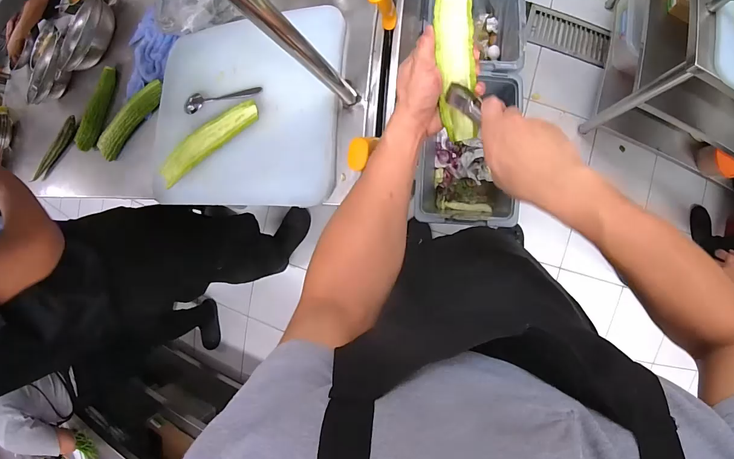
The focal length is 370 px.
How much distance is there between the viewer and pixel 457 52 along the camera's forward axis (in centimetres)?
38.9

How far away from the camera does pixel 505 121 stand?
0.329 m

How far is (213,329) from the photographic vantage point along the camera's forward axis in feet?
5.289

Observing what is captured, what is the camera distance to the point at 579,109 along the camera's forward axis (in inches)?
46.92

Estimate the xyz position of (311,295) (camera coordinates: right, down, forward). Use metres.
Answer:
(-0.055, 0.064, 0.358)

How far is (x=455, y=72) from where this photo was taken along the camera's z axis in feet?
1.303

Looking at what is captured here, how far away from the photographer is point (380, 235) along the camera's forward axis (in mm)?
385

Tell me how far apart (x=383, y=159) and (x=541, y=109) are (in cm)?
114.6

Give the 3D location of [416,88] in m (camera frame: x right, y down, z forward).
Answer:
(0.050, -0.153, 0.381)

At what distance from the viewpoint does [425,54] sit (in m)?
0.374

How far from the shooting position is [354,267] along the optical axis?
370 millimetres

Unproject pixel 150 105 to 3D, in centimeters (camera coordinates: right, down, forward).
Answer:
(-47.6, -25.4, 66.7)

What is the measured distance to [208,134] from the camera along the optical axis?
59.3cm

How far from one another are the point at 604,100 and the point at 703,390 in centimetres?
127.3
